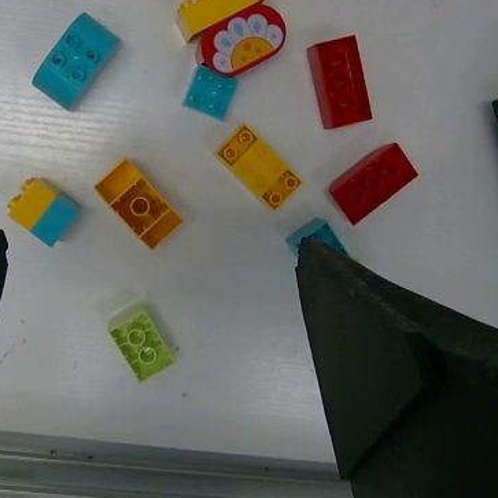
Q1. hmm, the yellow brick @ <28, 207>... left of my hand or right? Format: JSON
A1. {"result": "left"}

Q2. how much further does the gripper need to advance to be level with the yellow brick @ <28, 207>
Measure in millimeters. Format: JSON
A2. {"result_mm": 143}

